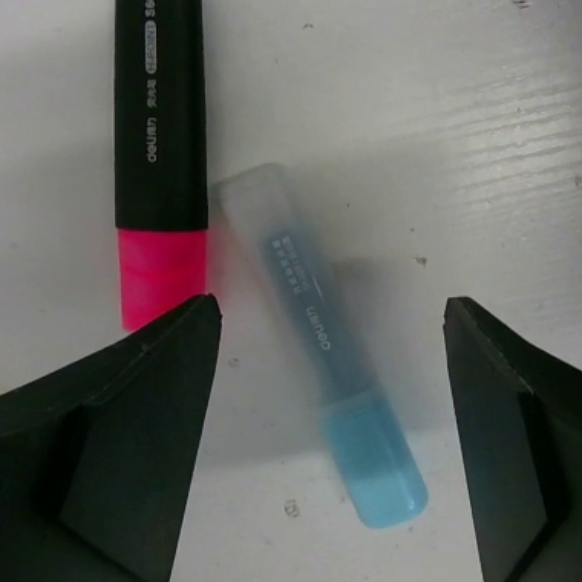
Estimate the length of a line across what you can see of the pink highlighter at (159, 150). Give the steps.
Actual size ≈ 2.5 cm
Opposite edges: (115, 150), (205, 150)
Apparent size = 205 - 115 = 90 px
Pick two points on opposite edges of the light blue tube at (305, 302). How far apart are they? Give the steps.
Actual size ≈ 11.7 cm
Opposite edges: (248, 173), (401, 520)
Apparent size = √((401 - 248)² + (520 - 173)²) = 379 px
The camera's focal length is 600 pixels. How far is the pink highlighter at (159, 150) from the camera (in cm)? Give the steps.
Distance = focal length × actual size / apparent size = 600 × 2.5 / 90 = 16.7 cm
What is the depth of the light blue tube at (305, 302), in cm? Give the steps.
Distance = focal length × actual size / apparent size = 600 × 11.7 / 379 = 18.5 cm
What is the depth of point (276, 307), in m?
0.190
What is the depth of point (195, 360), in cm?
12.8
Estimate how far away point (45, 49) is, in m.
0.177
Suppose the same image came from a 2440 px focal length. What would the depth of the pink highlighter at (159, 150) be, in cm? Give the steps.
Distance = focal length × actual size / apparent size = 2440 × 2.5 / 90 = 67.8 cm
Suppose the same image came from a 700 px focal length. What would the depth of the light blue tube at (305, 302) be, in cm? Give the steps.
Distance = focal length × actual size / apparent size = 700 × 11.7 / 379 = 21.6 cm
